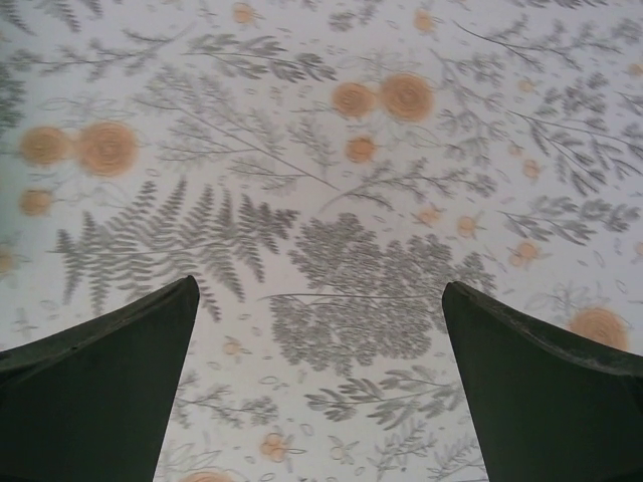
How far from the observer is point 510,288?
275 mm

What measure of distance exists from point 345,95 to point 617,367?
0.842 ft

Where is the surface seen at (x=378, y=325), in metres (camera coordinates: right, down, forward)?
(0.036, 0.057, 0.262)

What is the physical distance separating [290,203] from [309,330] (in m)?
0.09

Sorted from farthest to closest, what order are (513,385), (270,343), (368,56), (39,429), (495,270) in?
1. (368,56)
2. (495,270)
3. (270,343)
4. (513,385)
5. (39,429)

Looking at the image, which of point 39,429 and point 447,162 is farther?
point 447,162

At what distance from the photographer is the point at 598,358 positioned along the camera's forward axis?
2.96 inches

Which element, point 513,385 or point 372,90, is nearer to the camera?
point 513,385

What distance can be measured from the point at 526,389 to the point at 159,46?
1.011ft

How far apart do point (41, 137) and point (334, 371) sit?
251mm

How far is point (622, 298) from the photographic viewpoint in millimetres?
281

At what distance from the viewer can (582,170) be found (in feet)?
0.97

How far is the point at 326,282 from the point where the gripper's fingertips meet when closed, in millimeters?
115

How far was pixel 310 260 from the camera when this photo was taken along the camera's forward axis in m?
0.27

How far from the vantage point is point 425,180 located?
0.928 feet

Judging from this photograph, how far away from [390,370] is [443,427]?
5.0cm

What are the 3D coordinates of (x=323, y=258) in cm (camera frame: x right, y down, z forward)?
(0.0, 1.3, 26.7)

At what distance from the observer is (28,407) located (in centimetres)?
6.6

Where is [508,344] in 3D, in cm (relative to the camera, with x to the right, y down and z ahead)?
(4.6, 2.6, 9.7)

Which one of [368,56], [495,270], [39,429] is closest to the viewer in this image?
[39,429]

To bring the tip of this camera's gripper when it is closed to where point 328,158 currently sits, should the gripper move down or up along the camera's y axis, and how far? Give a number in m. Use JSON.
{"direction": "up", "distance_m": 0.076}

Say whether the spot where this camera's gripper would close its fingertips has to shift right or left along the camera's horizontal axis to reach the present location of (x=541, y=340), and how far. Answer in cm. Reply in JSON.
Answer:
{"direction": "right", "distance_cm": 5.0}

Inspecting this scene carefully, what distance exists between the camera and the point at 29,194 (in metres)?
0.26

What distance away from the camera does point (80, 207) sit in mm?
259

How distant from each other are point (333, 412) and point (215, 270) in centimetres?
11.8

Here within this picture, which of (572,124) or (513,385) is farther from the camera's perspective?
(572,124)

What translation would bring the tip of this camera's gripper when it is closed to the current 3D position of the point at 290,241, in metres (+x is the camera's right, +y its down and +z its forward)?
(-0.020, -0.018, 0.118)
